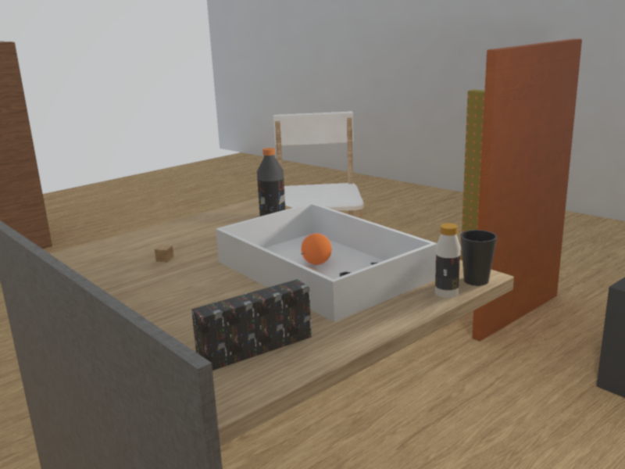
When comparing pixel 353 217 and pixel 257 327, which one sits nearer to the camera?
pixel 257 327

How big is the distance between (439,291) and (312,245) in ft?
0.909

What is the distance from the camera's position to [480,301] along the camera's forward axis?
3.942 feet

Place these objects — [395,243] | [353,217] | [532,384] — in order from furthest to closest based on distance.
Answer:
1. [532,384]
2. [353,217]
3. [395,243]

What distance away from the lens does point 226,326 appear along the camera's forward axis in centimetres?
96.6

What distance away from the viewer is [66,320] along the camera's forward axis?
1133 millimetres

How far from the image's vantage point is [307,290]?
103.0cm

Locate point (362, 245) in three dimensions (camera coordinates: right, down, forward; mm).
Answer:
(107, 23, 1398)

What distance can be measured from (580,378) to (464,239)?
5.230 ft

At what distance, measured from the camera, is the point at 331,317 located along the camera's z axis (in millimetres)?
1112

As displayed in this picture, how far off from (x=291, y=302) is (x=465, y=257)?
1.248 ft

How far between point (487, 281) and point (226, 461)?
1263 mm

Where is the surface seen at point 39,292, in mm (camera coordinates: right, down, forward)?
(-513, 109, 1220)

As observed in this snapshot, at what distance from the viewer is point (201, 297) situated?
1223 mm

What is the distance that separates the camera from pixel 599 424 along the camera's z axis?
7.311 feet

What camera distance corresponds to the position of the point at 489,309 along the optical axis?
2778mm

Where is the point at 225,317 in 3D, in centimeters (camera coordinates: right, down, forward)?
(-12.9, 12.3, 96.1)

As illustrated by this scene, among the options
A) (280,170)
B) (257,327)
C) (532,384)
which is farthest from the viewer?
(532,384)

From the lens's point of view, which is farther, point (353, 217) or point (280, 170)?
point (280, 170)

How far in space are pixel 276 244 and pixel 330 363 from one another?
1.727ft

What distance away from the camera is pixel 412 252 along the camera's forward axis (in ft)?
3.929

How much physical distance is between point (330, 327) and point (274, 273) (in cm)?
18.5

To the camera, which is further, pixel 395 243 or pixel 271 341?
pixel 395 243
